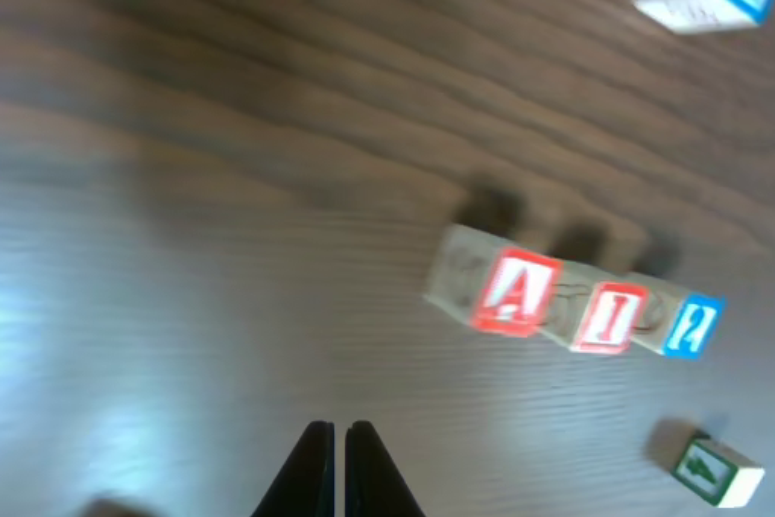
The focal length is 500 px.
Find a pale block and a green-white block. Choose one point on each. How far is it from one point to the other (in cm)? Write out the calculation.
Pale block: at (683, 315), depth ≈ 21.1 cm
Green-white block: at (716, 470), depth ≈ 29.5 cm
Difference in the image plane ≈ 12.9 cm
Depth difference = 29.5 − 21.1 = 8.4 cm
Total distance = √(difference in the image plane² + depth difference²) = √(12.9² + 8.4²) = 15.4 cm
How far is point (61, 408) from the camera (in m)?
0.15
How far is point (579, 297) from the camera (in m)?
0.19
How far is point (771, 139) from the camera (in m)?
0.24
